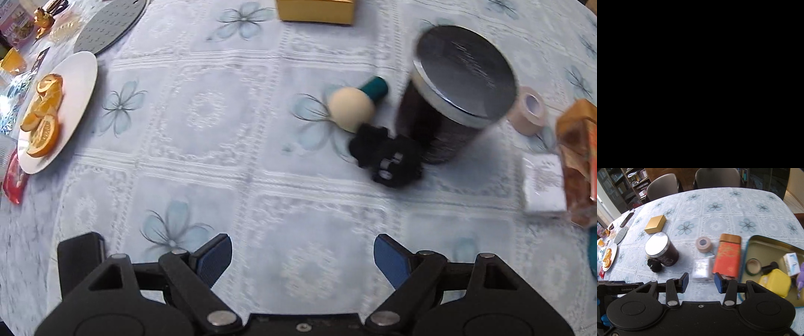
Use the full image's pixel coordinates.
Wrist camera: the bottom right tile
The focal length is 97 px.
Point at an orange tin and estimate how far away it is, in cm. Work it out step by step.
Position in the image: (727, 258)
Edges: (716, 253), (740, 258)
Size in pixels = √((740 − 716)² + (258 − 253)²) = 25 px
True size ≈ 5.9 cm
Depth = focal length × true size ÷ size in pixels = 97 × 5.9 ÷ 25 = 22.9 cm
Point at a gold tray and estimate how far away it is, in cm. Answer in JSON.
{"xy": [765, 245], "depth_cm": 27.6}
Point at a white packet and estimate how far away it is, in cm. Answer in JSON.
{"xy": [701, 268], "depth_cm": 25.9}
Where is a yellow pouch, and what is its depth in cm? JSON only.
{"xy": [774, 284], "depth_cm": 16.0}
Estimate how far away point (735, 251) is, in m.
0.23
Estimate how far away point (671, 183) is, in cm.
86.5
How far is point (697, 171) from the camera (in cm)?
78.0
